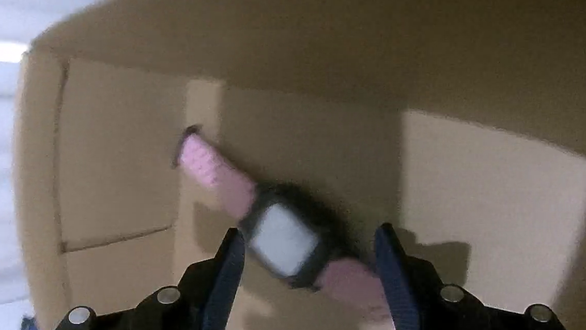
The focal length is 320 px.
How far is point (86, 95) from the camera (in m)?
0.146
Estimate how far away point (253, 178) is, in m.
0.194
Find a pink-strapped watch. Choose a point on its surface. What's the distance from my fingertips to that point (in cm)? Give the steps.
Where the fingertips would meet: at (309, 244), depth ≈ 12.9 cm
Pink-strapped watch: at (299, 238), depth ≈ 14.8 cm
Ahead = object depth − fingertip depth = 14.8 − 12.9 = 1.9 cm
Right of the fingertips ≈ -0.5 cm
Down from the fingertips ≈ 0.2 cm
Total distance = √(ahead² + right² + down²) = √(1.9² + (-0.5)² + 0.2²) = 2.0 cm
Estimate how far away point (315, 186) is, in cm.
17.5
